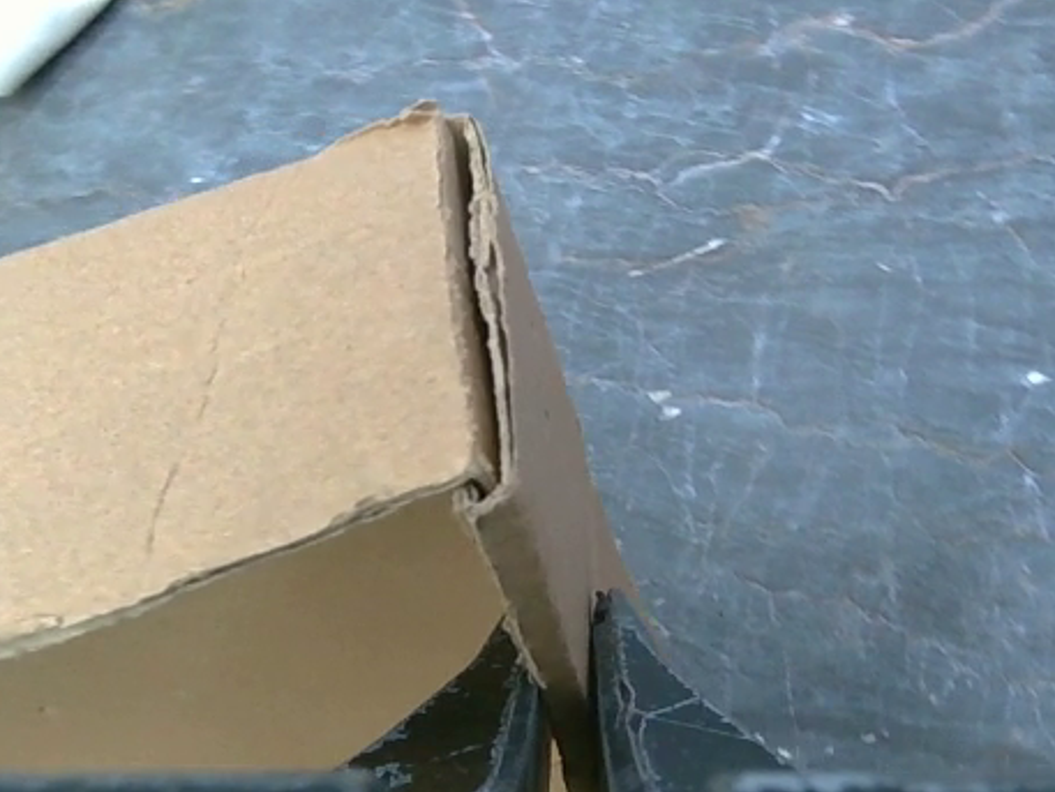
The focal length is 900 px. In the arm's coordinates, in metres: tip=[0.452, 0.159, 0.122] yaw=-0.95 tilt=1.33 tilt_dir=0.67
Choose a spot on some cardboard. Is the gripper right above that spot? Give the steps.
Cardboard: at (211, 469)
Where the gripper would land: (572, 610)
Offset right in the picture ≈ -0.029 m
Offset up in the picture ≈ 0.000 m
Picture right, in the arm's axes = (cos(yaw), sin(yaw)) = (cos(-0.95), sin(-0.95)) = (0.582, -0.813)
Picture up, in the arm's axes = (-sin(yaw), cos(yaw)) = (0.813, 0.582)
Move = offset right × picture right + offset up × picture up = -0.029 × (0.582, -0.813) + 0.000 × (0.813, 0.582) = (-0.017, 0.024) m
Goal = tip + move = (0.452, 0.159) + (-0.017, 0.024) = (0.435, 0.183) m
Distance to move = √((-0.017)² + 0.024²) = 0.029 m
Lined up (within 0.02 m)? 0.029 ≥ 0.02, so no
